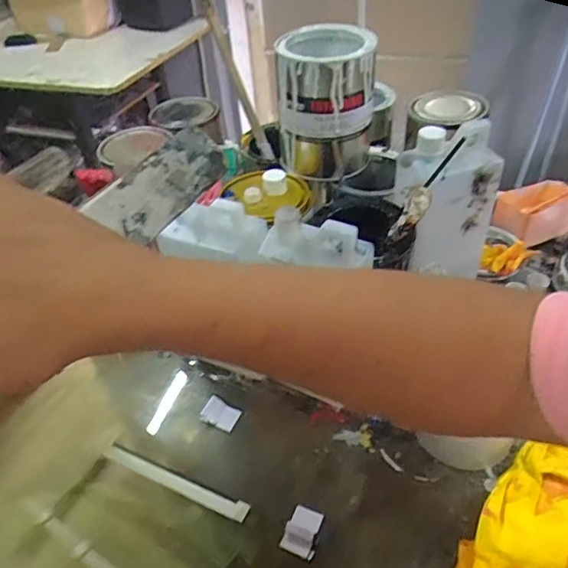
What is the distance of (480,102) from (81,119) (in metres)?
1.320

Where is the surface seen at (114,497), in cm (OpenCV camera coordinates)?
(-17.2, 21.7, 52.9)

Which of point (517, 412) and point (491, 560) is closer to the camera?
point (517, 412)

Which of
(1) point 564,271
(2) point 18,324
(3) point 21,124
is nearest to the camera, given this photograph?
(2) point 18,324

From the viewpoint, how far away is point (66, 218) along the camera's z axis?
23.9 centimetres

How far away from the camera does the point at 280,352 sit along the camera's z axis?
25.7 cm

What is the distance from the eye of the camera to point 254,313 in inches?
9.67

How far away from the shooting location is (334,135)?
0.567m

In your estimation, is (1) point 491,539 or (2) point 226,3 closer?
(1) point 491,539

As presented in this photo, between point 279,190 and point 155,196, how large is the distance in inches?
11.91

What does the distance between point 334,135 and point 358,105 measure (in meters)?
0.043

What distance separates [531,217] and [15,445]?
27.44 inches

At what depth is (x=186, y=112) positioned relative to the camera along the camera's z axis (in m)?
0.776

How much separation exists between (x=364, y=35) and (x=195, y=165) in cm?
33.4

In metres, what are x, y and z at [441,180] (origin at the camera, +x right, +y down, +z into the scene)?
(0.159, -0.105, 0.526)

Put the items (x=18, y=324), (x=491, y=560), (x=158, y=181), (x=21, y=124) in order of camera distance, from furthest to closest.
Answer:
(x=21, y=124) > (x=491, y=560) > (x=158, y=181) > (x=18, y=324)

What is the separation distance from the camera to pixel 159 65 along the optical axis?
1669 mm

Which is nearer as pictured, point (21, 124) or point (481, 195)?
point (481, 195)

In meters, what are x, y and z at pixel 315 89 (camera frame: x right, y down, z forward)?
(0.032, -0.200, 0.533)

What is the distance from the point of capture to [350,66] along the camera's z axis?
0.516 meters

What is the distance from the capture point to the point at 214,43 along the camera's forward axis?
1931mm

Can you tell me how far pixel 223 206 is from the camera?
18.65 inches

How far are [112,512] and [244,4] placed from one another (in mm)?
1935
